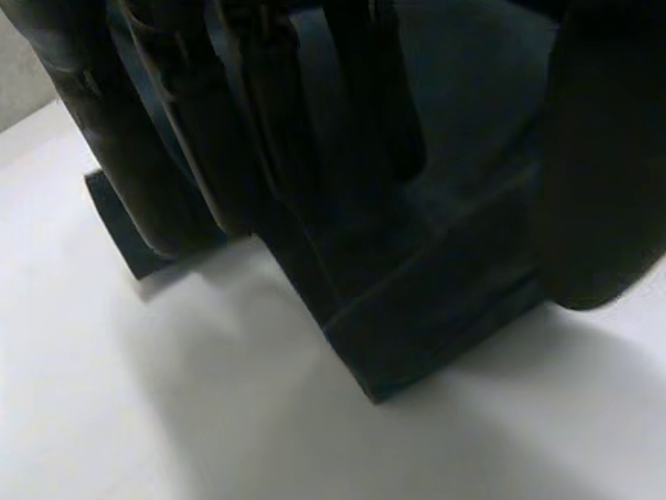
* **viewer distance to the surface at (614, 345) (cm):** 13
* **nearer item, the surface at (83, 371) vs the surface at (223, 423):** surface at (223, 423)
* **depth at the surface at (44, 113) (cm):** 58
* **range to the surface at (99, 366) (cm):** 19
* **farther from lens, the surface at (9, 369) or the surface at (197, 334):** surface at (9, 369)
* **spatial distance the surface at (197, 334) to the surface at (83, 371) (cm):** 4
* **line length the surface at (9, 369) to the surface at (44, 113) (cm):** 43
